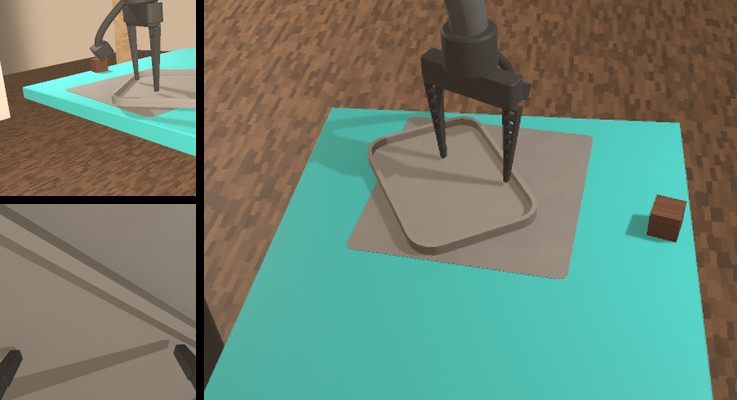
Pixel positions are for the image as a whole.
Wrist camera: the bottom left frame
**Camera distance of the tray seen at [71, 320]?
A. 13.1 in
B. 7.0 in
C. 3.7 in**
C.

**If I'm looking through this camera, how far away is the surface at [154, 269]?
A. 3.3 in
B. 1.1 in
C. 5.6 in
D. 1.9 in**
A.

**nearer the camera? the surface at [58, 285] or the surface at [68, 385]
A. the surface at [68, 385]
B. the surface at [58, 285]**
B.

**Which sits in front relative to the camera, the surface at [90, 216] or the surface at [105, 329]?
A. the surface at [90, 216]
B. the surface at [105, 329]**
A.

